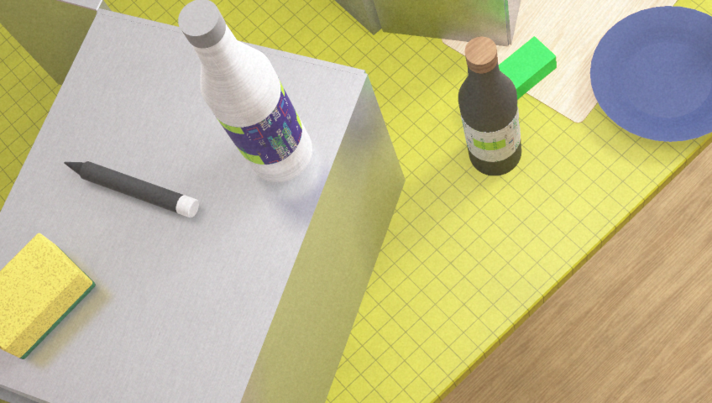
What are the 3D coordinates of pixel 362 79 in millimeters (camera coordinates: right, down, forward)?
(6, -113, 949)

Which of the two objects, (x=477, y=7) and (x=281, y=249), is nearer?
(x=281, y=249)

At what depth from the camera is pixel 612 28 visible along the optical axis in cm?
117.9

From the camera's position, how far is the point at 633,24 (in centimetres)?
118.1

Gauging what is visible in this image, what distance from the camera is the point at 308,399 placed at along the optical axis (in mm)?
1041

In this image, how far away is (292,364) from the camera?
0.96m

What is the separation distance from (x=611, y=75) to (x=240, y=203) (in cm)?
48.7

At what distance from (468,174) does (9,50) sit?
63.6 centimetres

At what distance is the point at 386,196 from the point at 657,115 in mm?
317

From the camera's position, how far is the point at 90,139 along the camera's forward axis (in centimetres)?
97.9

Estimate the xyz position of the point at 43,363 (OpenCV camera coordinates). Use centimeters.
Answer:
(-27.4, 14.2, 90.2)

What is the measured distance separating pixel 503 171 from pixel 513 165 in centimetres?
1.3

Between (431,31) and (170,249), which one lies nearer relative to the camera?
(170,249)

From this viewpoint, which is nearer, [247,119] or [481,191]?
[247,119]

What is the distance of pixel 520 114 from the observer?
1.19 metres

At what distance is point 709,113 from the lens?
1.13 meters

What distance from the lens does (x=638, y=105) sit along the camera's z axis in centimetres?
115.7
